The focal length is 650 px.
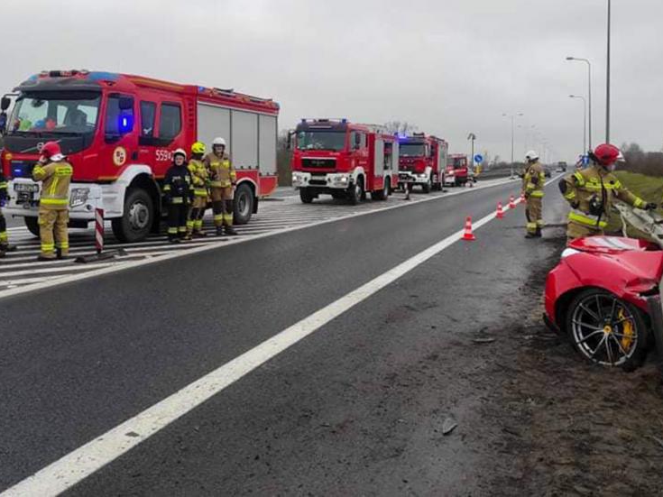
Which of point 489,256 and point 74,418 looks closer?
point 74,418

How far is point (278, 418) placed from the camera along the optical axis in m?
3.88

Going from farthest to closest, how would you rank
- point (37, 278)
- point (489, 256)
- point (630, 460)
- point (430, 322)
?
point (489, 256)
point (37, 278)
point (430, 322)
point (630, 460)

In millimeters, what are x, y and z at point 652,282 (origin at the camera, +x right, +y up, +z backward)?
(2198, -235, -4535)

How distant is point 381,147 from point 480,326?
21.2 meters

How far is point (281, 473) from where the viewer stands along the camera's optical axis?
10.5ft

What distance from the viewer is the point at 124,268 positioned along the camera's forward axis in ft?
29.7

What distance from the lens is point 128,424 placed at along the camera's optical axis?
371 centimetres

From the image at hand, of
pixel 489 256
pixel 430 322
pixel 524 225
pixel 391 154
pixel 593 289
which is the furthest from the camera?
pixel 391 154

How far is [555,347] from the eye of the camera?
17.6ft

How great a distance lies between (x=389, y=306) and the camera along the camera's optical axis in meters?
7.01

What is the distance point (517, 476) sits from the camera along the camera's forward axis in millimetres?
3177

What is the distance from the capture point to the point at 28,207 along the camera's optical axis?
35.5 feet

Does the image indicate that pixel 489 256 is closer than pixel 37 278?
No

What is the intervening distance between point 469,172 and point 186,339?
49990 mm

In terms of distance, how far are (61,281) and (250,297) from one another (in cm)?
254

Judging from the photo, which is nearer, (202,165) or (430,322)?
(430,322)

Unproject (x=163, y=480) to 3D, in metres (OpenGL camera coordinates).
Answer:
(-0.80, -1.10, -3.07)

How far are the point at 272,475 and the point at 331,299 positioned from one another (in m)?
4.15

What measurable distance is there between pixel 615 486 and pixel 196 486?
1.96m

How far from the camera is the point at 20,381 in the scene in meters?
4.39

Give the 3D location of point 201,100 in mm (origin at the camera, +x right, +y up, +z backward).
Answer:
(-2758, 3140, -13726)

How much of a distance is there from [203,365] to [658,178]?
37.9 m
